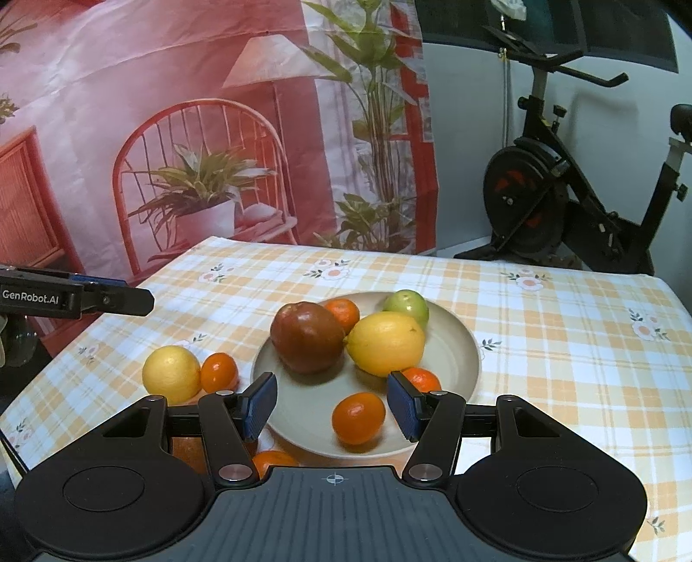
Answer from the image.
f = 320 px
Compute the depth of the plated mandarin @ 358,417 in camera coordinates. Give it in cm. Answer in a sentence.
From the lens, the plated mandarin @ 358,417 is about 21 centimetres away.
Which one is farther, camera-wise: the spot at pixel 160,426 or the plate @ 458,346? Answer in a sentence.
Comparing how far the spot at pixel 160,426 and the plate @ 458,346 are from the camera, the farther is the plate @ 458,346.
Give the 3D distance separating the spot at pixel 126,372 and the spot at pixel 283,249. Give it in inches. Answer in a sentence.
The spot at pixel 126,372 and the spot at pixel 283,249 are 13 inches apart.
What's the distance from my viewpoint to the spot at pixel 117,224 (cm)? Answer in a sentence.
The spot at pixel 117,224 appears at a camera distance of 57 centimetres.
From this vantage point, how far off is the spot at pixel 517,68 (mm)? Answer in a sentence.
The spot at pixel 517,68 has a depth from the camera of 1045 millimetres.
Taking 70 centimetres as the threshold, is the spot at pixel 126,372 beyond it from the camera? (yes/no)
no
